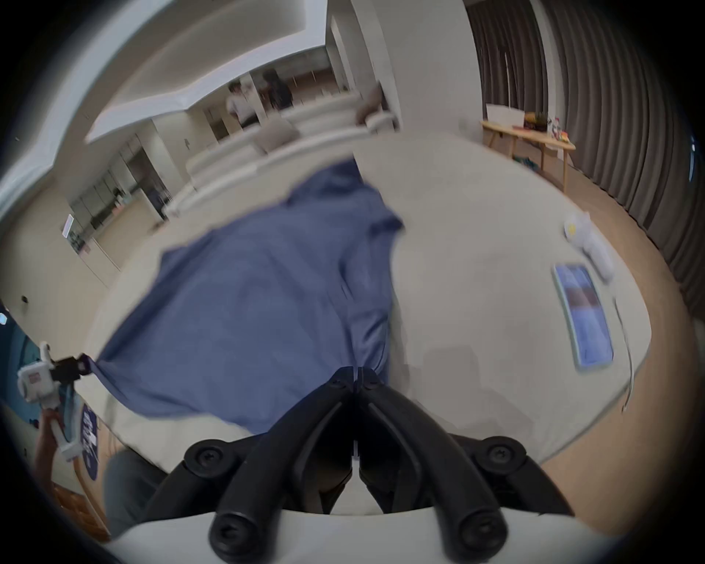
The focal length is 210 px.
**Question:** Between the spot at pixel (254, 248) and the spot at pixel (217, 431), which is at greater depth?
**Answer:** The spot at pixel (254, 248).

**Question:** Report the depth value at the spot at pixel (405, 228).
**Answer:** 30.7cm.

**Question:** camera to the spot at pixel (527, 228) distance pls
**Answer:** 24.9cm.

**Question:** Depth-wise, which is further back, the spot at pixel (215, 185) or the spot at pixel (188, 351)?
**Answer:** The spot at pixel (215, 185).

**Question:** Say the depth of the spot at pixel (313, 338).
**Answer:** 22.4cm.

**Question:** Give an estimate of the distance between the spot at pixel (254, 248) and the spot at pixel (313, 338).
**Answer:** 22.5cm.

